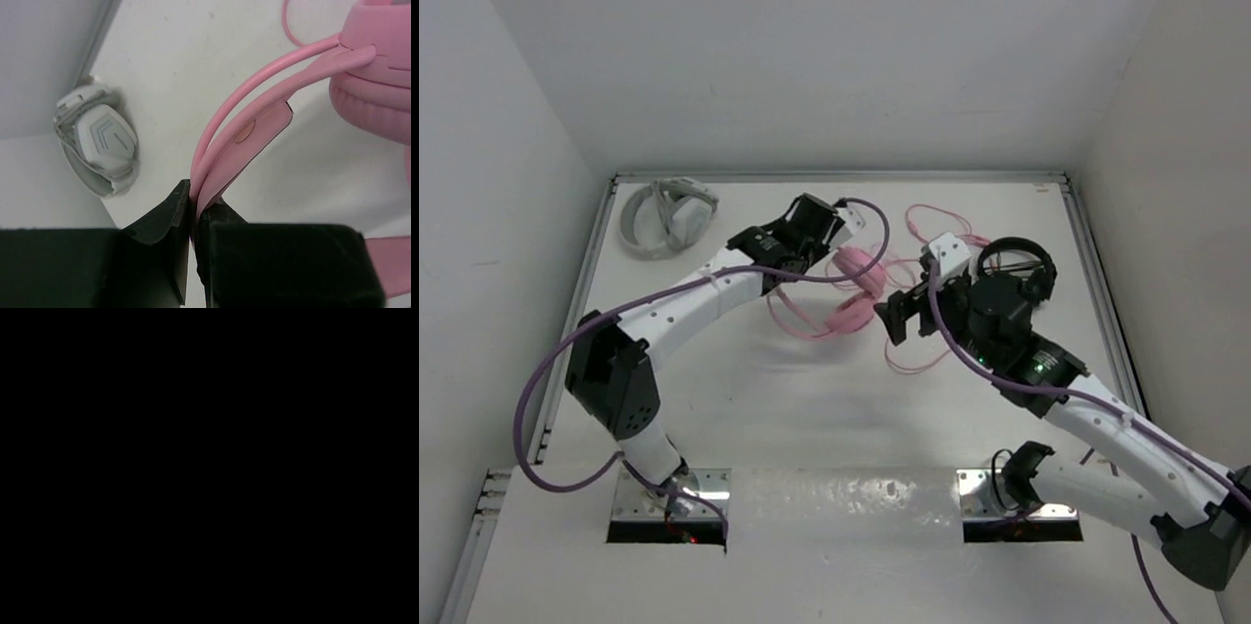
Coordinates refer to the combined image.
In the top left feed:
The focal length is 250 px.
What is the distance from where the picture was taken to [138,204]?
51.1 centimetres

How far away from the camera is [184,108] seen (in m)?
0.389

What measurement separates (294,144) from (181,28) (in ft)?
0.751

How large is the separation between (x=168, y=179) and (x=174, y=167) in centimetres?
2.9

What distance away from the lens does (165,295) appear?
0.231 ft

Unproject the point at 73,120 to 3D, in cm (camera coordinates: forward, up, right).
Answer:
(41.6, 6.2, -22.3)

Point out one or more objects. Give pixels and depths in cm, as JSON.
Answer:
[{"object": "pink headband", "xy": [257, 122], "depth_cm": 10.0}]

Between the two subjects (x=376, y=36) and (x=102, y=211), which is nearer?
(x=376, y=36)

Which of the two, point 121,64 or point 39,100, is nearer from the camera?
point 121,64

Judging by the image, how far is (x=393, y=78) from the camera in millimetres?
75

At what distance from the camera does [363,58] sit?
0.080 m

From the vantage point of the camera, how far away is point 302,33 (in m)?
0.273

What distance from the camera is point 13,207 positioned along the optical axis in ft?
1.836

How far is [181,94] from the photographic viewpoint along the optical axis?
0.386 metres

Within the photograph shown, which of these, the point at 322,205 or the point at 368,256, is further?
the point at 322,205

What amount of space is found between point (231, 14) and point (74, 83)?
0.437 meters

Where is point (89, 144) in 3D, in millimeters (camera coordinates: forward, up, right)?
(391, 21, -185)

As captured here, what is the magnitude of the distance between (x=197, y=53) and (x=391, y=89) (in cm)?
31.3
